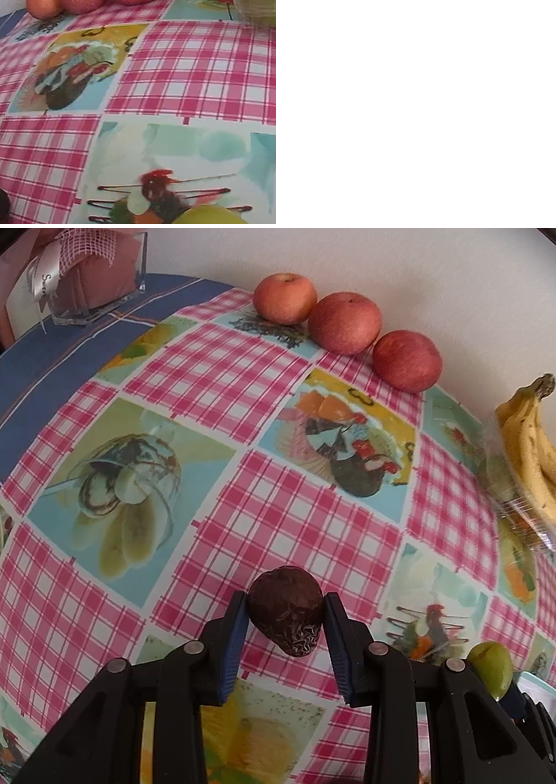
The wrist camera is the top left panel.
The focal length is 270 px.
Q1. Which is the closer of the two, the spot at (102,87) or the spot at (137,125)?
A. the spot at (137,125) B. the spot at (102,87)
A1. A

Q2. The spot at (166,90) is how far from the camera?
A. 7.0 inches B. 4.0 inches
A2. A

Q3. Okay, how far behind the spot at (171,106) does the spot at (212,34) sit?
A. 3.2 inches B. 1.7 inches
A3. B

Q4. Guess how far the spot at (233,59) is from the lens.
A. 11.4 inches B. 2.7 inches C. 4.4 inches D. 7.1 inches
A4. D

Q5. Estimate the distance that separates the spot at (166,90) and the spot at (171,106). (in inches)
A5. 0.6 inches

